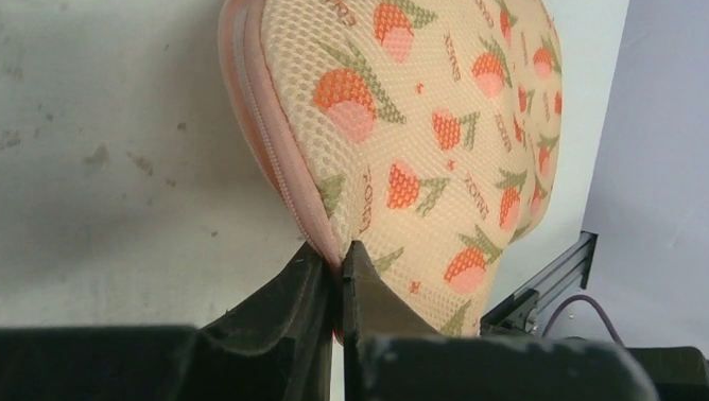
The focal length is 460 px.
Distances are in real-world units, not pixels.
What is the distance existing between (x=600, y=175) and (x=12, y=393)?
0.733 m

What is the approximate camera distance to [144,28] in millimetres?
160

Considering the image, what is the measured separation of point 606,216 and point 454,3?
57.2 cm

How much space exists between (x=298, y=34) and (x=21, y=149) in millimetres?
95

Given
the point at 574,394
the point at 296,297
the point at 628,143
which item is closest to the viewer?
the point at 574,394

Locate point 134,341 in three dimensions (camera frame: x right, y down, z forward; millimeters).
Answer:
(-16, 10, 33)

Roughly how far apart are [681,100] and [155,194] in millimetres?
642

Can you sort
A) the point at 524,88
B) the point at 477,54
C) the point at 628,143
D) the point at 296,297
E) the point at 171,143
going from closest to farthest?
the point at 296,297
the point at 171,143
the point at 477,54
the point at 524,88
the point at 628,143

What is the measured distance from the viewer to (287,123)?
0.433 feet

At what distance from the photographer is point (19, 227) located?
0.487 feet

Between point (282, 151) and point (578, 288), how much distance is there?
2.271ft

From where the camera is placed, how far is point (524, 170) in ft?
0.815

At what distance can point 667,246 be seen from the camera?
0.624 meters

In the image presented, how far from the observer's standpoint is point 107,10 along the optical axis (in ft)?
0.494

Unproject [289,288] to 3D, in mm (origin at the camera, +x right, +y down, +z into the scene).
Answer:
(-14, 19, 99)

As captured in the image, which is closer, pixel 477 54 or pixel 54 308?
pixel 54 308

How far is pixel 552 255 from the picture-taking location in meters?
0.568

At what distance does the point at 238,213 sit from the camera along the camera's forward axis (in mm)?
211

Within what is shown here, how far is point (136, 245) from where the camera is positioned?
0.588 feet

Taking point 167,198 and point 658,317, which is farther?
point 658,317

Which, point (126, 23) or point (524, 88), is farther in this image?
point (524, 88)

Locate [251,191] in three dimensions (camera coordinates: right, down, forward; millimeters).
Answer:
(-48, -4, 213)

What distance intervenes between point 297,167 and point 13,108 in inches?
3.59
